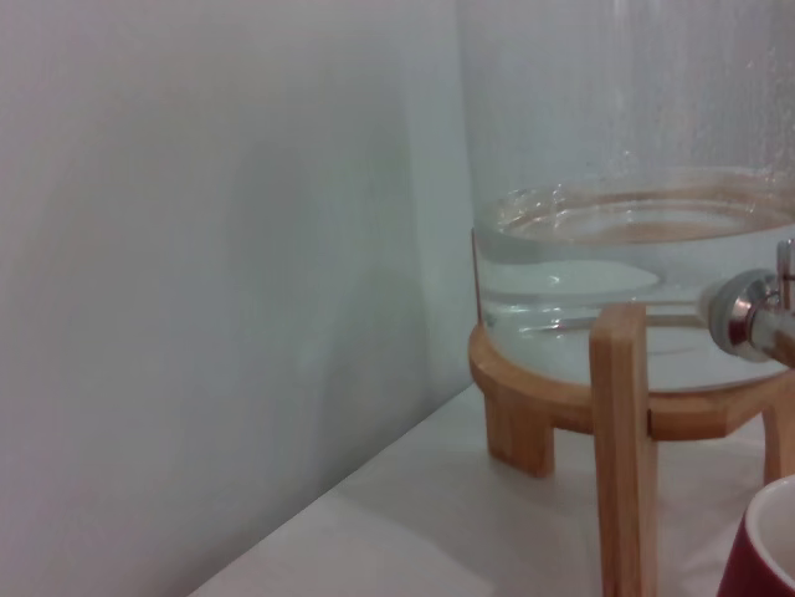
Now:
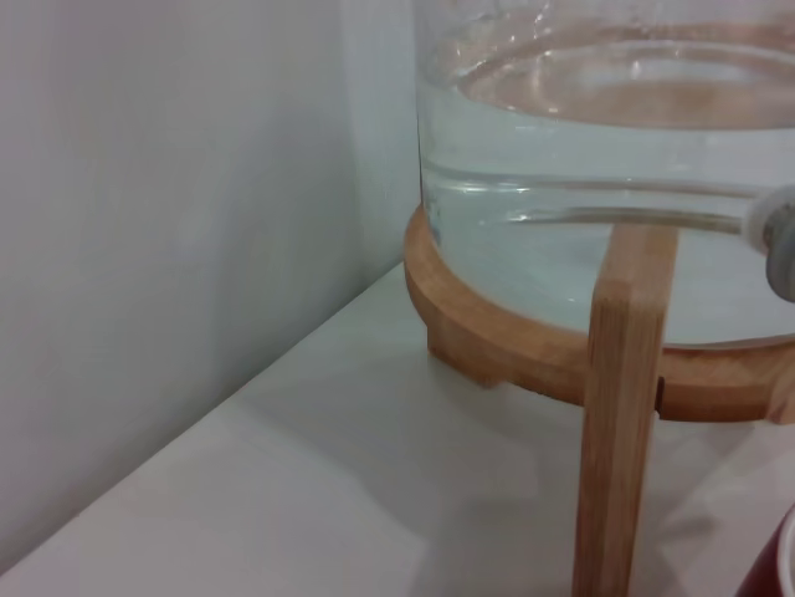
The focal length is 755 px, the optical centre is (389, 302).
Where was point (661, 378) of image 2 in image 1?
[649, 409]
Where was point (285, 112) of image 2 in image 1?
[374, 269]
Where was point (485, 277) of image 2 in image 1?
[526, 357]
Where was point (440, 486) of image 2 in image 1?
[503, 546]
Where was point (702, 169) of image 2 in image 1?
[658, 270]
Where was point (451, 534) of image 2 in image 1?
[514, 578]
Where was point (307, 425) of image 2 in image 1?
[393, 508]
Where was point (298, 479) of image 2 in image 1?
[389, 544]
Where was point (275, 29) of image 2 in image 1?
[368, 211]
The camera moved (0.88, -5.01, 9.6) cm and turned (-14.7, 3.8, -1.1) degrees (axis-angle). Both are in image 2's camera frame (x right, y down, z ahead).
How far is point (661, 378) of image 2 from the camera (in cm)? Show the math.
In image 1: (649, 409)
Lens distortion: small
Corrected for the turn = (649, 409) rotated by (14.7, -3.8, 1.1) degrees = (593, 218)
Shift in y = 218 - 378 = -160 px
Pixels from centre = 218 - 302 = -84 px
Depth = (focal length * move down - pixels from centre * move ahead) / shift = (755 * (-5.01) - (-84) * 9.6) / (-160) = (-3782.55 - (-806.4)) / (-160) = -2976.15 / (-160) = 18.6 cm
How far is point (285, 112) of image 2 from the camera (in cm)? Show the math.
In image 1: (374, 269)
Lens distortion: small
Corrected for the turn = (374, 269) rotated by (14.7, -3.8, 1.1) degrees = (324, 67)
Shift in y = 67 - 112 = -45 px
Pixels from centre = 67 - 302 = -235 px
Depth = (focal length * move down - pixels from centre * move ahead) / shift = (755 * (-5.01) - (-235) * 9.6) / (-45) = (-3782.55 - (-2256)) / (-45) = -1526.55 / (-45) = 33.9 cm
